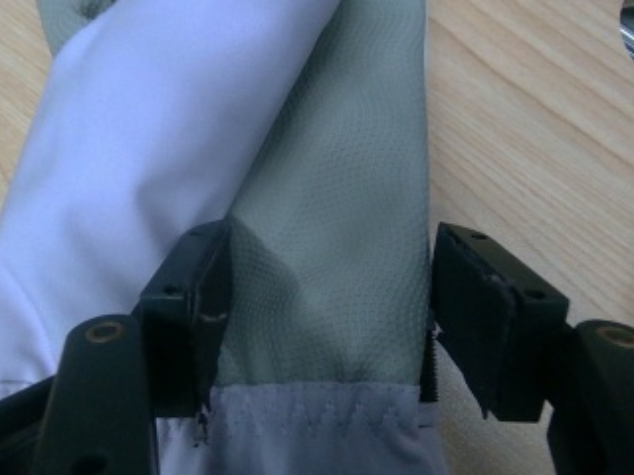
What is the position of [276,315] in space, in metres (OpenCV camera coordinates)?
(-0.008, 0.016, 0.088)

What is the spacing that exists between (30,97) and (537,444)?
0.17 m

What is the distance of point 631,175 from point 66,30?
15.9 cm

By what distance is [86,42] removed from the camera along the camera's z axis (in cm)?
8.2

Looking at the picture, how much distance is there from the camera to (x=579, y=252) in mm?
126

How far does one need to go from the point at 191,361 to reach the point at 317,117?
2.41 inches

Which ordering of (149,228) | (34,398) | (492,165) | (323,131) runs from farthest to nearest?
(492,165) > (323,131) > (149,228) > (34,398)

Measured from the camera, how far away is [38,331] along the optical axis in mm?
77

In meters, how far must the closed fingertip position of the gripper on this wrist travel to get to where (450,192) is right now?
0.04

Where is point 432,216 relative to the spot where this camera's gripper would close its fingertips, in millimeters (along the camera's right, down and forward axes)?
(32, -12, 12)

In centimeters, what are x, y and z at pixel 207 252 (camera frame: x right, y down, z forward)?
(-2.0, 0.3, 7.6)

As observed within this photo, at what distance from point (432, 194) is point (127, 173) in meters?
0.09

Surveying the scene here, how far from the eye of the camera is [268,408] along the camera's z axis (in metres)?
0.08

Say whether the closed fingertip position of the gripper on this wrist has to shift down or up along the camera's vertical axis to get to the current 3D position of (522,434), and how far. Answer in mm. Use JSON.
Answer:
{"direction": "down", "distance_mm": 44}

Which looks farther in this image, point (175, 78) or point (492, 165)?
point (492, 165)

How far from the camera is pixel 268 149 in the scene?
0.323 feet

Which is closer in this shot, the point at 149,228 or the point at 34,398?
the point at 34,398

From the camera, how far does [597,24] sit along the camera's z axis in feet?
0.47

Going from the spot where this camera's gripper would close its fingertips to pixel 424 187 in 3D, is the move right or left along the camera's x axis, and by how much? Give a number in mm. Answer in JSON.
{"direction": "right", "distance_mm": 23}

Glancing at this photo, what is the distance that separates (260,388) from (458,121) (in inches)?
3.84

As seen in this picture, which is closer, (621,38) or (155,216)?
(155,216)

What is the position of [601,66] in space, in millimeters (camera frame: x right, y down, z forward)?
(90, -54, 141)

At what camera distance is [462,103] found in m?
0.13

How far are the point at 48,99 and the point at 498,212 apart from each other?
0.12 m

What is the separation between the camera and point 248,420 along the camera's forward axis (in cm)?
8.1

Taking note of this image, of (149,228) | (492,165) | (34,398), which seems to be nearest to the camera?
(34,398)

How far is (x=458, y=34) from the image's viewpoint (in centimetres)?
14.0
